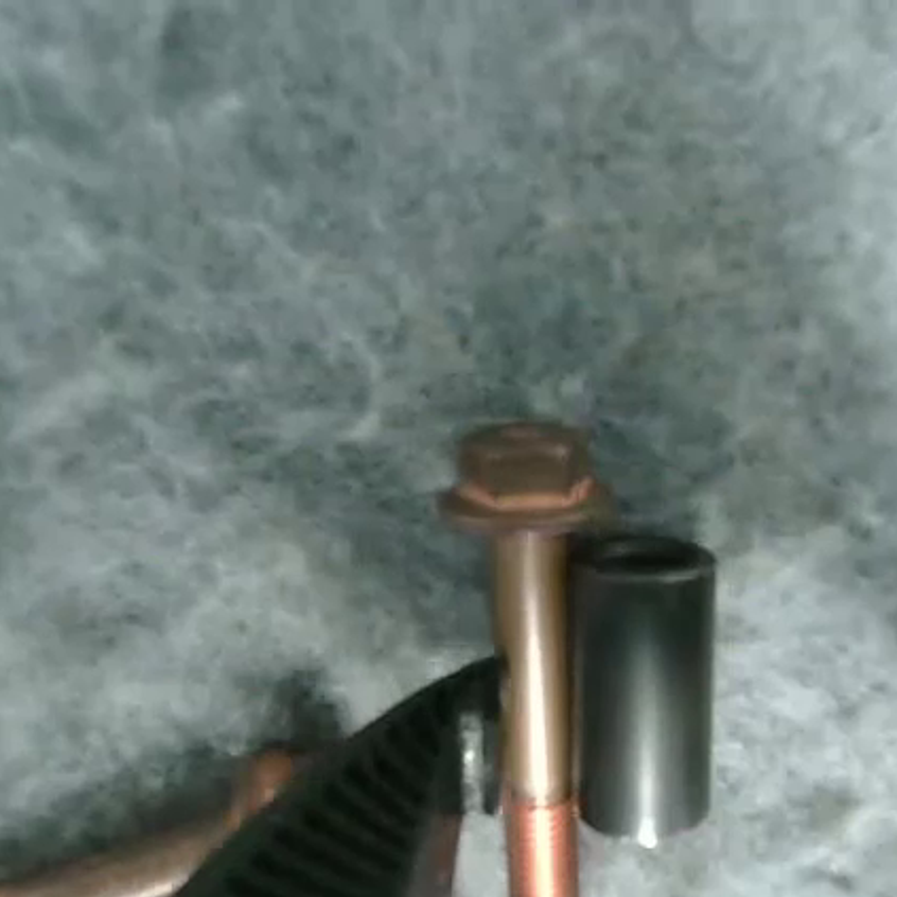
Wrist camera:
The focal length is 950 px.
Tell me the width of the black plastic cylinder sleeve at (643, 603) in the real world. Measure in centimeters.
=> Maybe 1.7 cm.
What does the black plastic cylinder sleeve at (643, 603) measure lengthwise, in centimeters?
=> It's 3.7 cm long.
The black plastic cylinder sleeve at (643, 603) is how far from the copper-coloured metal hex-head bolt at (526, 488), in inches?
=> I'd say 0.7 in.
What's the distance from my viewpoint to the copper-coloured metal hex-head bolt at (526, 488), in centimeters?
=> Depth: 10.4 cm.
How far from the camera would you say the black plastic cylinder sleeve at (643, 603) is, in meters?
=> Approximately 0.108 m.
